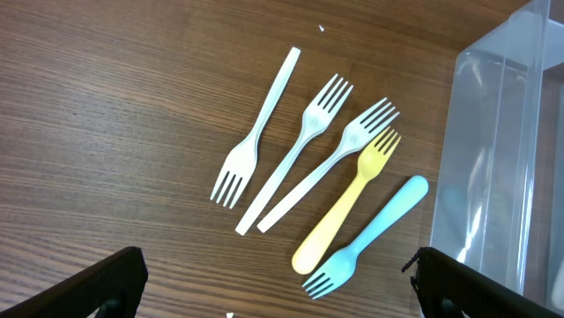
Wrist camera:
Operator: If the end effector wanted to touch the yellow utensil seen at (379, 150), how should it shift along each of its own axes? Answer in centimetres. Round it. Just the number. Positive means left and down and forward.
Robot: -10, 4, 19
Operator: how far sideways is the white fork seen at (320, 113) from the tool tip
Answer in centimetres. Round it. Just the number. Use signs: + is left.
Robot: -4
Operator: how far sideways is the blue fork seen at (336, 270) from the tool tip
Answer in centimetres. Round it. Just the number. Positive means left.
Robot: -5
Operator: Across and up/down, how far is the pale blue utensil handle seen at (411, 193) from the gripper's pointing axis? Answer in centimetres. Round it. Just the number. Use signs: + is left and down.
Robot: -13, 8
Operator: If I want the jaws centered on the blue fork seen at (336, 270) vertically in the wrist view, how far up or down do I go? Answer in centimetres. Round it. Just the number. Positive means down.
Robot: 12
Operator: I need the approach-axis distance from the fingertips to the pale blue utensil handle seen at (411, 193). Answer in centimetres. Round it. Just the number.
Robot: 16
